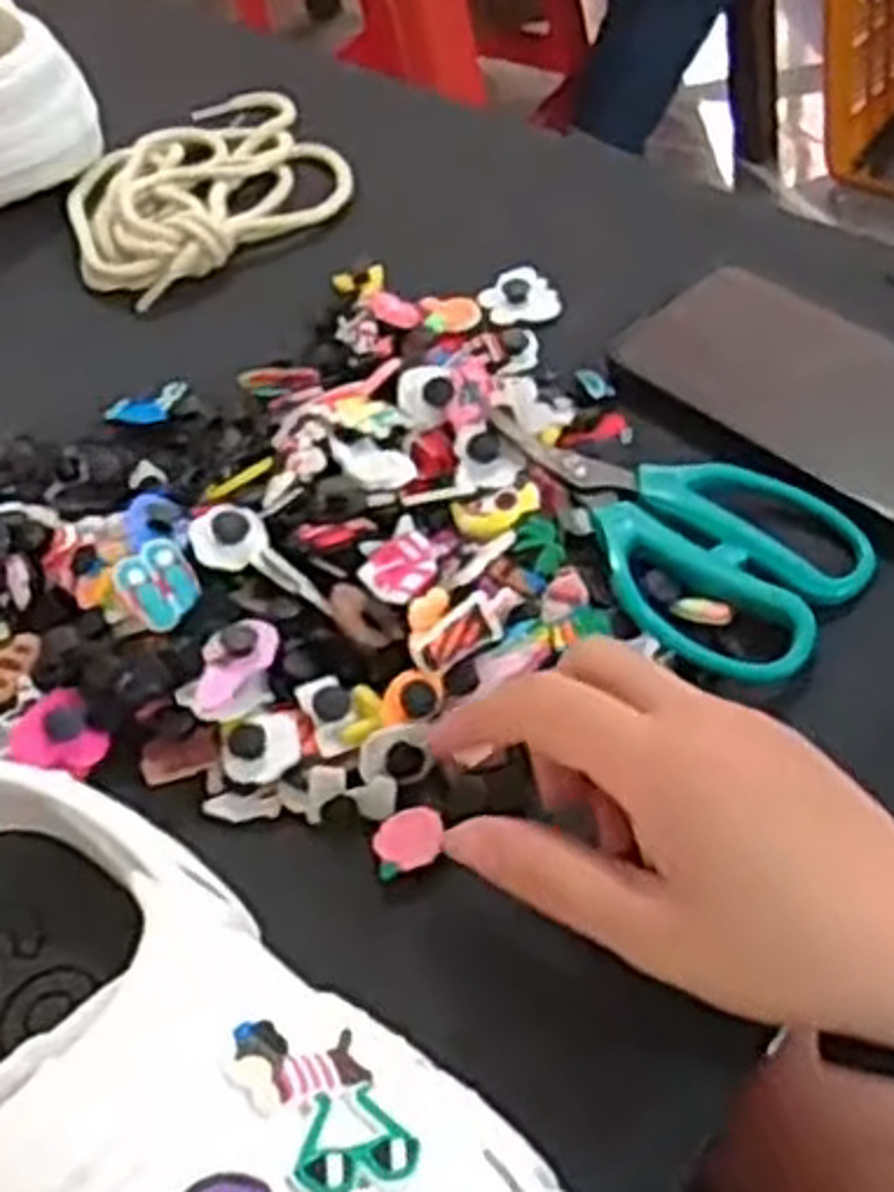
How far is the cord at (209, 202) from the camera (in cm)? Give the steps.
Edge pixels: (81, 279), (340, 153)
True span ≈ 13.4 cm
Span in the image = √((340 - 81)² + (279 - 153)²) = 288 px
Focal length ≈ 1370 px
Distance from the camera = focal length × true span / span in the image = 1370 × 13.4 / 288 = 63.7 cm
